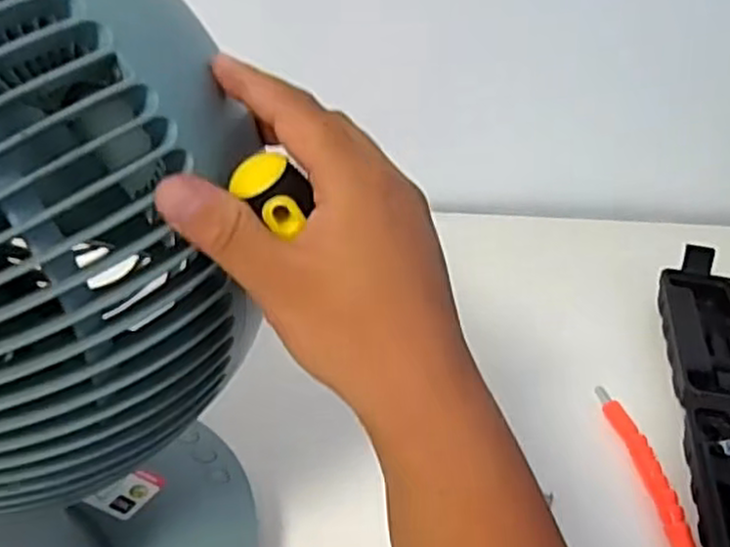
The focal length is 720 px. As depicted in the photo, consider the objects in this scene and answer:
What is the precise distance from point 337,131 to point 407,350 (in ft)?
0.252

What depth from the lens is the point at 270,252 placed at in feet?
0.770

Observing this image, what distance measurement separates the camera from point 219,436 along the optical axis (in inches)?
18.34

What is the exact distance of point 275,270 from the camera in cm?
23.3

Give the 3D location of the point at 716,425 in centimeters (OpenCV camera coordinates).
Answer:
(25.5, 11.0, 49.7)

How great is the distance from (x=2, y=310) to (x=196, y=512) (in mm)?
229

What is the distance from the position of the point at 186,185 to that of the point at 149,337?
0.182ft

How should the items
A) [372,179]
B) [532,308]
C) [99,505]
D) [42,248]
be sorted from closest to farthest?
[42,248] < [372,179] < [99,505] < [532,308]

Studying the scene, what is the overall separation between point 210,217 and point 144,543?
229mm

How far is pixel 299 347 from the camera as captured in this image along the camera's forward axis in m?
0.231

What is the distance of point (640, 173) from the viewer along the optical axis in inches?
45.50

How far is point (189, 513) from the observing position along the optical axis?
1.327ft

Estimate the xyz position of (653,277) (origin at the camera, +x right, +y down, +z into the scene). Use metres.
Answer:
(0.264, 0.005, 0.643)

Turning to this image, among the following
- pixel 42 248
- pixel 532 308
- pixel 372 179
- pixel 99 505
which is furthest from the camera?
pixel 532 308

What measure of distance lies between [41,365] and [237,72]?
0.117 meters

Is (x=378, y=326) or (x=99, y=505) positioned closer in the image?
(x=378, y=326)

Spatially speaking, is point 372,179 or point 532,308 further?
point 532,308

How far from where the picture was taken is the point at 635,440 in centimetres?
49.9

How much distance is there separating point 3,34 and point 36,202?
5.0cm

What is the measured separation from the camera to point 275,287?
0.233 m

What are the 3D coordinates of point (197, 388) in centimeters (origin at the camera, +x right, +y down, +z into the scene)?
(-6.5, 4.6, 28.7)

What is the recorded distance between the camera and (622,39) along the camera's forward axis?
1.113 m

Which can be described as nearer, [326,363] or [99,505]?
[326,363]
